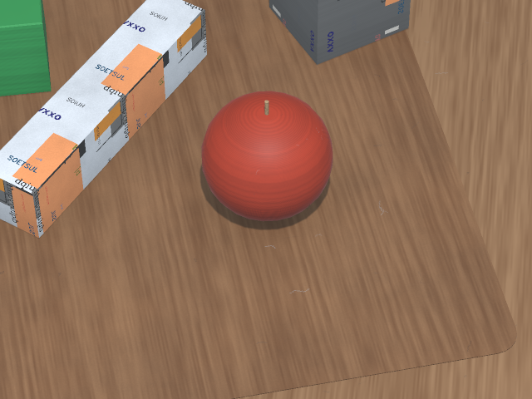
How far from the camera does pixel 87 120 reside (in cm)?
116.9

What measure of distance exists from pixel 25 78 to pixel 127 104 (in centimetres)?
8.3

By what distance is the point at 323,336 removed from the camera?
1110 mm

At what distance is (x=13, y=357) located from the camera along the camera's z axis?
110.1cm

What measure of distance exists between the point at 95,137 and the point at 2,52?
3.71 inches

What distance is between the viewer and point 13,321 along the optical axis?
1.119 m

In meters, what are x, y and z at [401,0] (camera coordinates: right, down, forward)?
(0.091, -0.133, 1.260)

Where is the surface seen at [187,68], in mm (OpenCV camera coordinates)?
(-52, -87, 1249)

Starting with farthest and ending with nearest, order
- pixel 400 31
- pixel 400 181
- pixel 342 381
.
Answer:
pixel 400 31 > pixel 400 181 > pixel 342 381

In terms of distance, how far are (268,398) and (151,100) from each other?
239mm

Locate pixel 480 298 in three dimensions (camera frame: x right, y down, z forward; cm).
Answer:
(12.9, 5.9, 112.8)

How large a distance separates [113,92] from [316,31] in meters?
0.146

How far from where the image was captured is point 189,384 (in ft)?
3.568

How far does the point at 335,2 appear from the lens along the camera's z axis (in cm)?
122.7

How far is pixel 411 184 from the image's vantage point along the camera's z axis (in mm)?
1190

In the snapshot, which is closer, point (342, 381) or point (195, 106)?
point (342, 381)

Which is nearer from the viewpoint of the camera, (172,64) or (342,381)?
(342,381)

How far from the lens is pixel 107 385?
108.8 centimetres

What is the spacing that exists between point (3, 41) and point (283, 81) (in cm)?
18.6

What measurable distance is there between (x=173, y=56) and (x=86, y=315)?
0.645ft

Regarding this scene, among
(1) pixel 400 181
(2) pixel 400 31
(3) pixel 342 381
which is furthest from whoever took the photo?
(2) pixel 400 31

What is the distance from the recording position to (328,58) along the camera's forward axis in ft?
4.141
